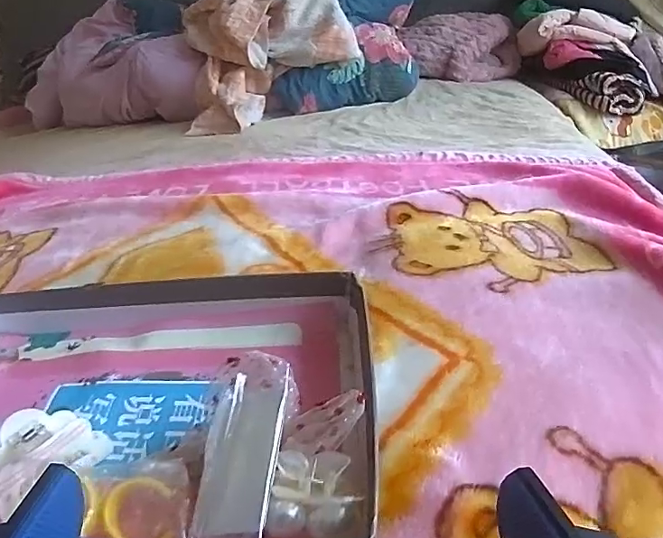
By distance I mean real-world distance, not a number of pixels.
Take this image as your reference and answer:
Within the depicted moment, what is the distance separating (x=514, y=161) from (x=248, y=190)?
0.351 meters

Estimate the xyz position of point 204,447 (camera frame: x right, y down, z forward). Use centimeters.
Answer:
(-6.0, 8.4, 24.8)

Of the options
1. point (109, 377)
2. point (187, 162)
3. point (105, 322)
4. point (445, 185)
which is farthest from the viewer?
point (187, 162)

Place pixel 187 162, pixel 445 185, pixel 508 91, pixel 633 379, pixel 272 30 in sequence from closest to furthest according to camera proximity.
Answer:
pixel 633 379, pixel 445 185, pixel 187 162, pixel 272 30, pixel 508 91

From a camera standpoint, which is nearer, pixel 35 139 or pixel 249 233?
pixel 249 233

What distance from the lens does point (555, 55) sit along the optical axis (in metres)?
1.434

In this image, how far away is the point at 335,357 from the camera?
1.169ft

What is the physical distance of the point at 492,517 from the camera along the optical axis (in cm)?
22.9

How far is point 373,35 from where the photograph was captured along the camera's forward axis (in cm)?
117.3

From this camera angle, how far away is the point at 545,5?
1.481 m

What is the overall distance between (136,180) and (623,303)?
62.9cm

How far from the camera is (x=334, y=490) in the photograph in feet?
0.711

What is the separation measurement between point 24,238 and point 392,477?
21.54 inches

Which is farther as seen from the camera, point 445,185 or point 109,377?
point 445,185

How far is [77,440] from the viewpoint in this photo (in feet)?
0.836

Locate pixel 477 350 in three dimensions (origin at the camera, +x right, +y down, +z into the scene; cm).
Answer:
(9.6, 5.2, 35.2)

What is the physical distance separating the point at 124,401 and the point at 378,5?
1.240m

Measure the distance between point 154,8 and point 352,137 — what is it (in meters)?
1.267

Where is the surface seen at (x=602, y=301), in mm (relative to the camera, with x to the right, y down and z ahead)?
(213, 21, 399)

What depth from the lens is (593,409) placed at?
0.291 meters

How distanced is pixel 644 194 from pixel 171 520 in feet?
2.047

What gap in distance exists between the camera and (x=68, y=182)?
0.787 meters

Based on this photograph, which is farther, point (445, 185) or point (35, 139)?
point (35, 139)
